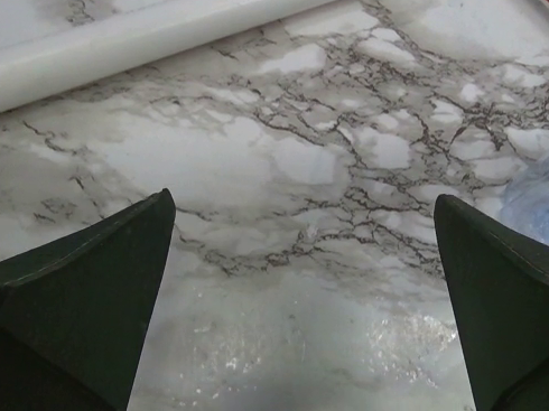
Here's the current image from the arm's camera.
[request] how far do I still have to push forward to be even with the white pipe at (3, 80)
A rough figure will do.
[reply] 6 cm
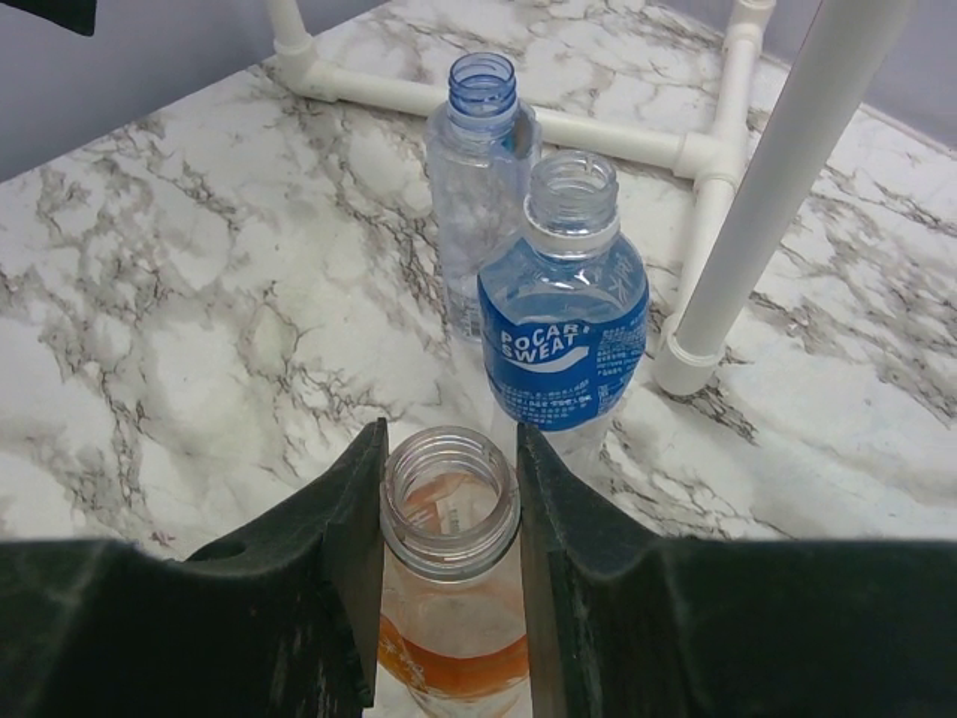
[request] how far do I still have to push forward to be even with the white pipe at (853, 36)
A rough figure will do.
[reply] 11 cm
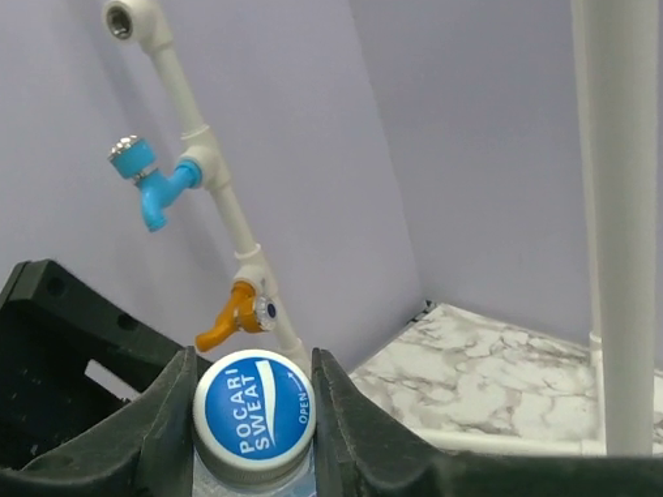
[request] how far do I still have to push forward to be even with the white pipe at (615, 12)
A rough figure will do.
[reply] 13 cm
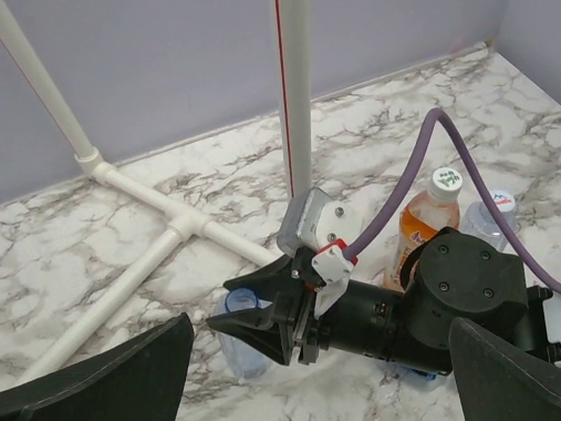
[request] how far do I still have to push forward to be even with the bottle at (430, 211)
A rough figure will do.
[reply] 24 cm
